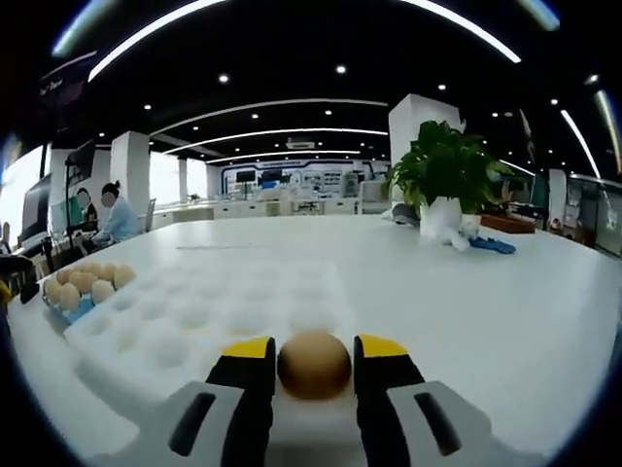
Query: How far is the empty white egg tray at (209, 316) from the surface at (375, 273)?
(1) 25.8 cm (2) 14.9 cm (3) 8.6 cm (4) 5.0 cm
Result: (1) 25.8 cm
Query: Depth to the empty white egg tray at (209, 316), please.
(1) 34.0 cm (2) 56.4 cm (3) 93.7 cm (4) 20.5 cm
Result: (4) 20.5 cm
Query: Depth of the surface at (279, 199) minus depth of the brown egg at (314, 365)?
(1) 553.2 cm (2) 281.3 cm (3) 1088.1 cm (4) 2139.9 cm
Result: (2) 281.3 cm
Query: Tell me how far into the scene the surface at (347, 211) sits, measured from the camera.
(1) 282.8 cm (2) 489.5 cm (3) 847.2 cm
Result: (1) 282.8 cm
Query: How far is the surface at (454, 160) from where the picture was taken?
(1) 40.9 cm (2) 28.3 cm (3) 19.6 cm
Result: (1) 40.9 cm
Query: Between the surface at (454, 160) and the surface at (260, 158), how far is it?
(1) 287.0 cm (2) 1262.9 cm (3) 602.0 cm (4) 2649.3 cm
Result: (3) 602.0 cm
Query: Checking: how far is the surface at (375, 273) from my camera right now?
(1) 32.9 cm (2) 55.6 cm
Result: (1) 32.9 cm
